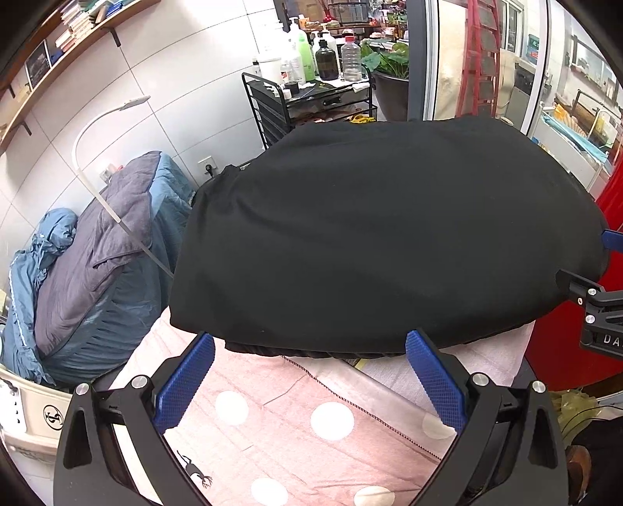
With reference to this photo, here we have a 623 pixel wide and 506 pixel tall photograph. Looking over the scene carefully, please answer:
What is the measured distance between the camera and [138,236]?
59.3cm

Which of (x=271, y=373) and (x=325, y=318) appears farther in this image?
(x=271, y=373)

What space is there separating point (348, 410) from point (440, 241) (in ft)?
0.959

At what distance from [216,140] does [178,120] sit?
0.243m

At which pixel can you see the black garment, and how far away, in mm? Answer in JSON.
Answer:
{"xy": [381, 241], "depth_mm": 179}

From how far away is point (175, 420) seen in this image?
0.211 feet

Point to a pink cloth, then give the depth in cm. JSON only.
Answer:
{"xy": [296, 420], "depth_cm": 32.6}

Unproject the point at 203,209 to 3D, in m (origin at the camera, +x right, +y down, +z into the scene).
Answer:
(-0.138, -0.066, 0.279)

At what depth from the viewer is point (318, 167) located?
231 mm

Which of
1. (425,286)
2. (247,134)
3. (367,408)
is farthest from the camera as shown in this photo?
(247,134)

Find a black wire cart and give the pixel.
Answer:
(311,105)

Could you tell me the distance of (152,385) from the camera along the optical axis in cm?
6.5

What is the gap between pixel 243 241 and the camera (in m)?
0.211

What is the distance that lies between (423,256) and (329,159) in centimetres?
14.0

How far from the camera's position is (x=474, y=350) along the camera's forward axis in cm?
30.1

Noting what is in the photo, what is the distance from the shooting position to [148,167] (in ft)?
2.435

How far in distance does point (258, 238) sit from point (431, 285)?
0.489ft

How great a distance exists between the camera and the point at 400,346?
17.0 cm

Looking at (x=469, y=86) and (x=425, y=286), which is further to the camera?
(x=469, y=86)

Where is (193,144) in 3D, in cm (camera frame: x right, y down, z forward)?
(-60.9, -60.5, 102.1)
